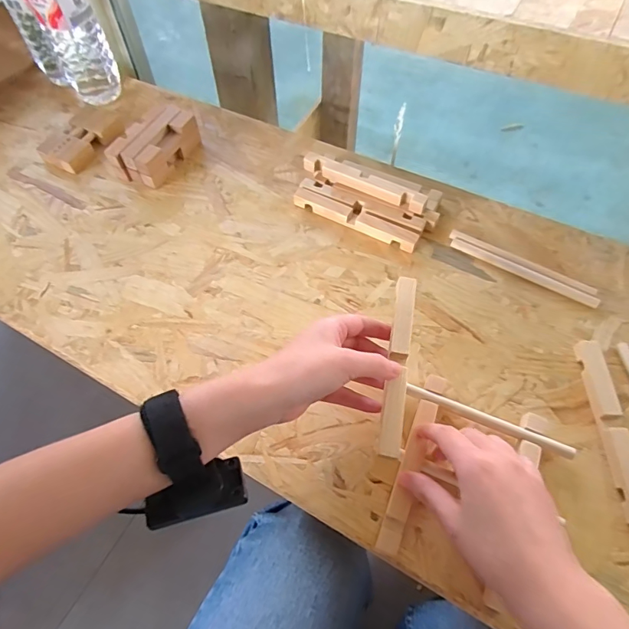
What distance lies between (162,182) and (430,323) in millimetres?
365

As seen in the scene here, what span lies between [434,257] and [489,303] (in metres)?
0.076

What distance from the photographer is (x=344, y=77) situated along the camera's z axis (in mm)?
1181

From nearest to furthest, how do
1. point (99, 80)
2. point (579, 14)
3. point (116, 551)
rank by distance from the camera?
point (579, 14) → point (99, 80) → point (116, 551)

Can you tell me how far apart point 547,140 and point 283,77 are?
0.928 metres

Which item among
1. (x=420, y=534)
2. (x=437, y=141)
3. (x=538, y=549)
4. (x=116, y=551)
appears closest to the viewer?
(x=538, y=549)

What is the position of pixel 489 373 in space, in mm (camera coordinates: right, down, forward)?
(159, 54, 413)

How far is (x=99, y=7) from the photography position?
630 millimetres

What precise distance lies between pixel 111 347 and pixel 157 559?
537 millimetres

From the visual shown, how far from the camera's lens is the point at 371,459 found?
37.6 cm

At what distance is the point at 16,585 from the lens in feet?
2.457

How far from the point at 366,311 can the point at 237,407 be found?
204mm

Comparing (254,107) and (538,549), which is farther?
(254,107)

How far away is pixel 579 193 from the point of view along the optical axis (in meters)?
1.398

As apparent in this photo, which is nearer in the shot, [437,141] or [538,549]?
[538,549]

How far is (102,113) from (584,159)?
1.507m

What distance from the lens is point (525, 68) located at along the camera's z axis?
501 mm

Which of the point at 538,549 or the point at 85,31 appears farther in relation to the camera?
the point at 85,31

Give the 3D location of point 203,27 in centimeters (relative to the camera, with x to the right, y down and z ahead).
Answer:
(-18.8, -48.2, 74.7)

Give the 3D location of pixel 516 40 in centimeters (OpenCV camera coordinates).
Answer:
(21.3, -29.1, 48.8)

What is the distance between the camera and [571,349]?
42.4 centimetres

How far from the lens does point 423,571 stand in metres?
0.334

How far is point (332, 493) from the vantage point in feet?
1.187
